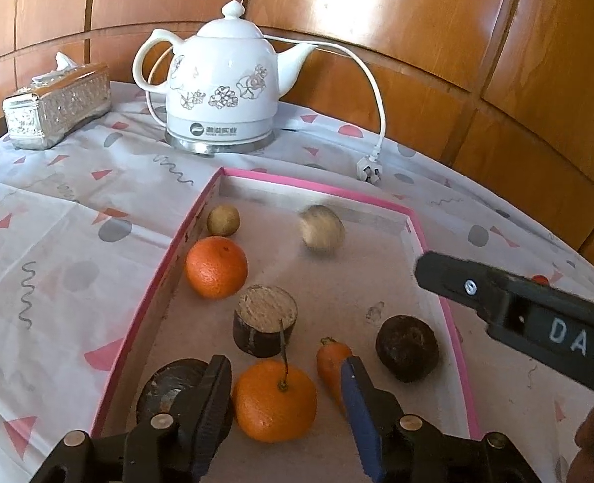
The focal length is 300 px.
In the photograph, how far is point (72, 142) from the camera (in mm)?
342

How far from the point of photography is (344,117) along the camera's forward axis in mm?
467

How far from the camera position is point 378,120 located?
1.495 ft

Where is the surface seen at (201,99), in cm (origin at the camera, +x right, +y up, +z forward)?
(-10.6, 16.6, 31.0)

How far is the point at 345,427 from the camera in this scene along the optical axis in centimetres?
14.0

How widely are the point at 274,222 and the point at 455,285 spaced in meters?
0.174

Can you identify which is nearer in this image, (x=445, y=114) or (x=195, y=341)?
(x=195, y=341)

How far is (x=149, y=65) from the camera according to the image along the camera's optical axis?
18.33 inches

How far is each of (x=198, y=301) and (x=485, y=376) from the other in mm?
223

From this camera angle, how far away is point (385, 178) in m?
0.404

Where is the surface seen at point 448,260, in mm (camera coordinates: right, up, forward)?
(69, -7, 125)

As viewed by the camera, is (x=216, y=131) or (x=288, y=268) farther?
(x=216, y=131)

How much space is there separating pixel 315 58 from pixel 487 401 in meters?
0.489

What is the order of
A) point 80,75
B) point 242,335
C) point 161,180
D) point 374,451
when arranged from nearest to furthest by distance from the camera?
point 374,451 < point 242,335 < point 161,180 < point 80,75

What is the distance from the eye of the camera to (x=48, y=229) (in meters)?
0.207

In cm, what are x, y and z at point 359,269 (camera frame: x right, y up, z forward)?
(5.0, -2.2, 24.1)

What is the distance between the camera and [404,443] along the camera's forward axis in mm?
62

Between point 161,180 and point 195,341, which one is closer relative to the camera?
point 195,341

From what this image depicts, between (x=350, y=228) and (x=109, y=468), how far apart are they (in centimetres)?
25.9

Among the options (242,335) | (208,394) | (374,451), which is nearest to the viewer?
(374,451)

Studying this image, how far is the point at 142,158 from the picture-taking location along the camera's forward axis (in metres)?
0.306

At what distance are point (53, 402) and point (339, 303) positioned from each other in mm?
198

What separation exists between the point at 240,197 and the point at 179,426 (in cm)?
23.1
